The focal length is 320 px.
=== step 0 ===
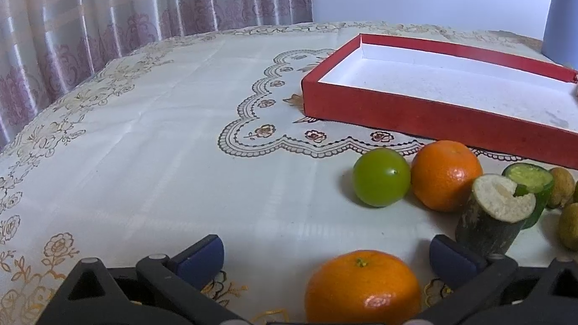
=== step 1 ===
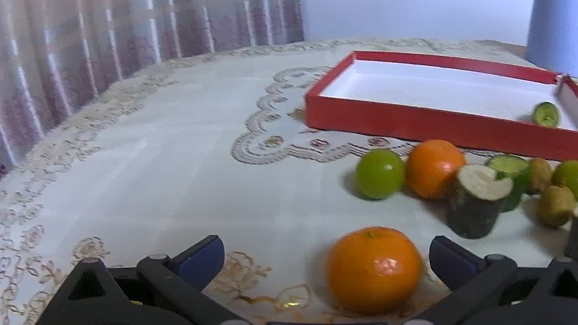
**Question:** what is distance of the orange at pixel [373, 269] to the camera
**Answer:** Roughly 12.3 cm from the viewpoint.

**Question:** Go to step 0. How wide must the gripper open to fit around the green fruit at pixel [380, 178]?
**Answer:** 3.3 cm

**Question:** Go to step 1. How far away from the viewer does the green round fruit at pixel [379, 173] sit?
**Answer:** Its depth is about 19.8 cm.

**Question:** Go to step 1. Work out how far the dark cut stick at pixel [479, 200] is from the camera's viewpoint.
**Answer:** It's about 15.9 cm away.

